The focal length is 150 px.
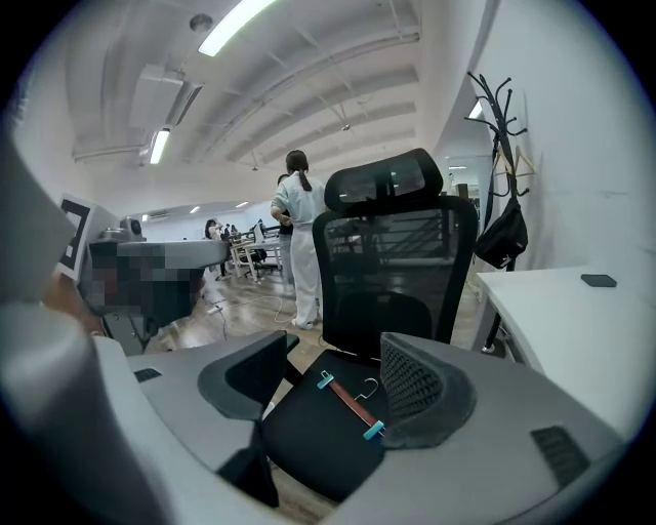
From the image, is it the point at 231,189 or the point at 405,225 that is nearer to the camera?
the point at 405,225

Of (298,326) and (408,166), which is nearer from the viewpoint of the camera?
(408,166)

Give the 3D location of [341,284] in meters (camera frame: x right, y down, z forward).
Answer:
(0.040, 0.097, 0.545)

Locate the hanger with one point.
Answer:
(351, 403)

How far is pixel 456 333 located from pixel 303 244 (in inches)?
57.21

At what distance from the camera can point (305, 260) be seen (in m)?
1.257

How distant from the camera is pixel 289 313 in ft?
5.713

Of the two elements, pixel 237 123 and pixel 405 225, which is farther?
pixel 237 123

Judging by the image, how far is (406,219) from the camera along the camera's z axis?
0.423 m

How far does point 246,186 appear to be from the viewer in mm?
4783

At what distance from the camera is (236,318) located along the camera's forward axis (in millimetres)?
1723

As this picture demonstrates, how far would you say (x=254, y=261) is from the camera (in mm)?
3296

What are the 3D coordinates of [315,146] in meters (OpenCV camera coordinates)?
(-0.508, -3.675, 4.503)

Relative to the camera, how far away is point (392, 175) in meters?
0.422

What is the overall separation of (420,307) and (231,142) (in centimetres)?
527.5

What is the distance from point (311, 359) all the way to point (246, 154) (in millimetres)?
5520

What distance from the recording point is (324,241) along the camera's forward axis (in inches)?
22.70

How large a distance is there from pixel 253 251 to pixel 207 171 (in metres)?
3.136
